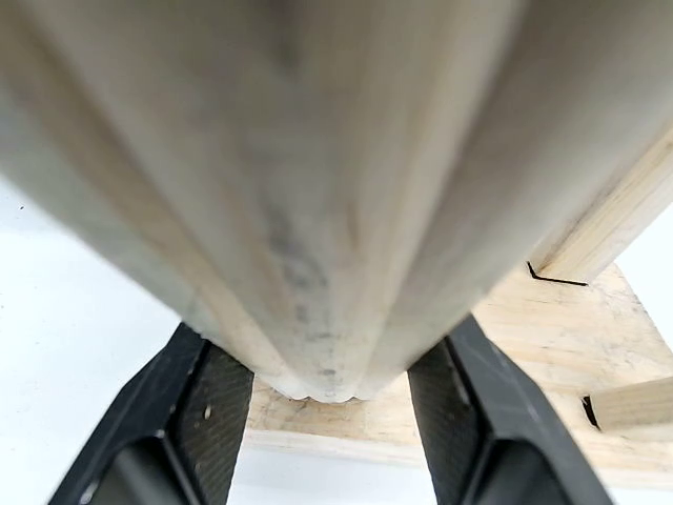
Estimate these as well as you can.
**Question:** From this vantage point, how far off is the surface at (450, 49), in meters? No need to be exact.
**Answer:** 0.03 m.

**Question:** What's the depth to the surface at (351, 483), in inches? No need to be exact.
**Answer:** 5 in.

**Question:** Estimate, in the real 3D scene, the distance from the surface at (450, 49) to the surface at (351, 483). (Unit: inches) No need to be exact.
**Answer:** 5 in.

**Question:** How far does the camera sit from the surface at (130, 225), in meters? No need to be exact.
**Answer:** 0.04 m.

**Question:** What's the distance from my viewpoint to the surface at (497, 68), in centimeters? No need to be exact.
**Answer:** 3 cm.

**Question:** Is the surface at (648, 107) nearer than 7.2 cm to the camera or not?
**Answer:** Yes.

